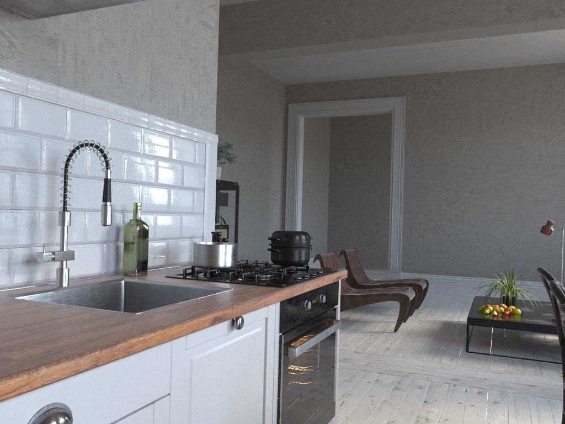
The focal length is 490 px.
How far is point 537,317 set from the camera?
417cm

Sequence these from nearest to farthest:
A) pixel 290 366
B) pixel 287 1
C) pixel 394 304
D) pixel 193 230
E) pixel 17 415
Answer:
pixel 17 415, pixel 290 366, pixel 193 230, pixel 287 1, pixel 394 304

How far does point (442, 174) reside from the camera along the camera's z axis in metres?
7.25

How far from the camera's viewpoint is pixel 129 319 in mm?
1116

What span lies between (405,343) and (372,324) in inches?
29.3

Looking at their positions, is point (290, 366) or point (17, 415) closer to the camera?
point (17, 415)

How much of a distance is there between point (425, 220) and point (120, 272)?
5966mm

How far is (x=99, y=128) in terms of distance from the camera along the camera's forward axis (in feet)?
5.96

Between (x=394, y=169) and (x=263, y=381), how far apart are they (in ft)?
20.4

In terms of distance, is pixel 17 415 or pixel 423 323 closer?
pixel 17 415

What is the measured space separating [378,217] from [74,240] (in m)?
8.58

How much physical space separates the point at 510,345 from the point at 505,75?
4179mm

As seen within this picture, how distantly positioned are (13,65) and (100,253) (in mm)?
703

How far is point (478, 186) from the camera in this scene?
278 inches

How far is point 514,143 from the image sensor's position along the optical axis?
689 cm

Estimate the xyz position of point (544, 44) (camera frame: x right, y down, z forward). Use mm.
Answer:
(2981, -2062, 6039)

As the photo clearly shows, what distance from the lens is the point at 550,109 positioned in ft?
22.1

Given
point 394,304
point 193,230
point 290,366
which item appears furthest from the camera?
point 394,304

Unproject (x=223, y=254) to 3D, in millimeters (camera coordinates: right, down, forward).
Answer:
(-311, 167, 1906)

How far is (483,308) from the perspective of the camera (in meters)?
4.39

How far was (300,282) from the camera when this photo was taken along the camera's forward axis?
1.82m

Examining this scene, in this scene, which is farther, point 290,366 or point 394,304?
point 394,304

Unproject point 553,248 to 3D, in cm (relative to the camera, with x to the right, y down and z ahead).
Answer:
(342, 50, 668)
